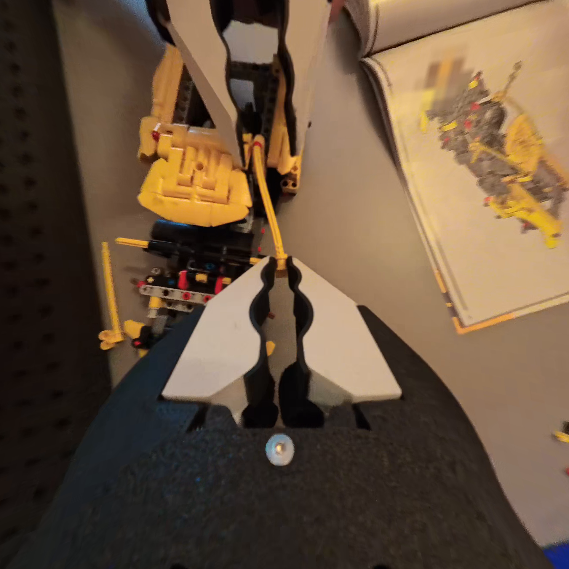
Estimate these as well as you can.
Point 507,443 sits 19.2 centimeters from the camera.
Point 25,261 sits 18.9 centimeters from the camera.
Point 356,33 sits 22.9 centimeters from the camera.
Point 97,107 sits 22.4 centimeters from the camera.
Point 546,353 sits 19.9 centimeters from the camera.
